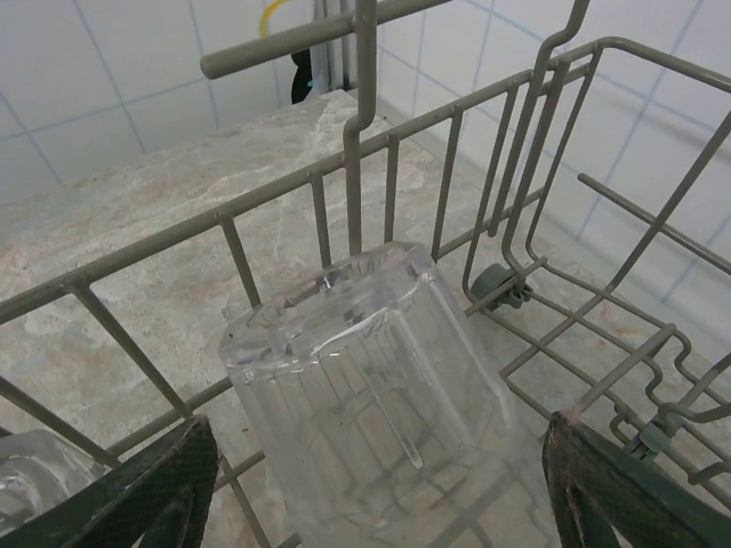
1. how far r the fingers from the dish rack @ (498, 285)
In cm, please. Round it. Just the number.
19
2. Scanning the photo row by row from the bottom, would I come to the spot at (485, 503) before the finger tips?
yes
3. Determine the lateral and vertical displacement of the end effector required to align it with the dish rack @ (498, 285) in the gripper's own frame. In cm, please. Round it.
7 to the right, 5 down
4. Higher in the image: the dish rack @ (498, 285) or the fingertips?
the dish rack @ (498, 285)
